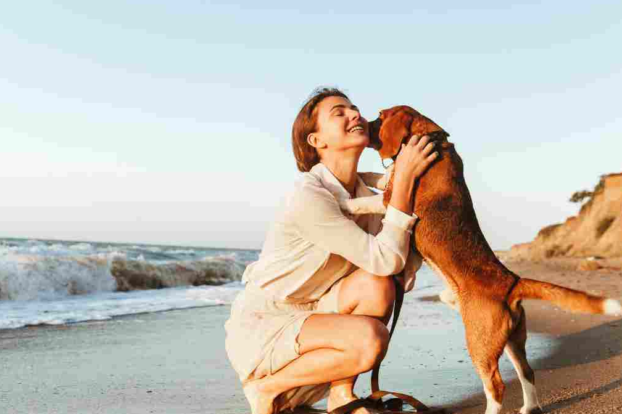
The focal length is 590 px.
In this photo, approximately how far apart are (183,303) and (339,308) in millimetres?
7864

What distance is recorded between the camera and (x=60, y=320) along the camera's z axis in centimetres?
797

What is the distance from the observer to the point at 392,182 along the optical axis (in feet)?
10.0

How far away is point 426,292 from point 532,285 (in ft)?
34.4

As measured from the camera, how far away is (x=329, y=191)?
10.7ft

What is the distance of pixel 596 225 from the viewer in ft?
81.0

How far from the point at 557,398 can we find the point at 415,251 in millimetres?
1189

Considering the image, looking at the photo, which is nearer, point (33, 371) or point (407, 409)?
point (407, 409)

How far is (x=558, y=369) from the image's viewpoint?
4.29 metres

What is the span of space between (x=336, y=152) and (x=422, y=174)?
0.56 m

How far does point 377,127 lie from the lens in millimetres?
3305

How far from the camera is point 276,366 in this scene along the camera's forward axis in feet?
10.2

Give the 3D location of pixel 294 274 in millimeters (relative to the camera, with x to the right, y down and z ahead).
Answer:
(-92, 365, 3204)

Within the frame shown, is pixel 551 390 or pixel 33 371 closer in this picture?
pixel 551 390

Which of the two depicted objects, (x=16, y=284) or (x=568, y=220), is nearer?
(x=16, y=284)

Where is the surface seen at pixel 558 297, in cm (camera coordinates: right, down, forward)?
(114, 42, 275)

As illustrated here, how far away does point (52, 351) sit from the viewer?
18.9 feet

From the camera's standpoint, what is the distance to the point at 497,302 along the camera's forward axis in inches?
107

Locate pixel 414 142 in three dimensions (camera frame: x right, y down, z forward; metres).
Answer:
(0.53, -0.33, 3.05)

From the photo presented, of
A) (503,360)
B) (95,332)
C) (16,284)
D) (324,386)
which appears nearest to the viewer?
(324,386)

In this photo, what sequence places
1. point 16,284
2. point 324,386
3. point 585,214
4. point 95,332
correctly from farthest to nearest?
point 585,214 > point 16,284 > point 95,332 > point 324,386

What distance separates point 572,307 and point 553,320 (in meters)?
4.81

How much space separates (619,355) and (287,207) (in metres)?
3.00
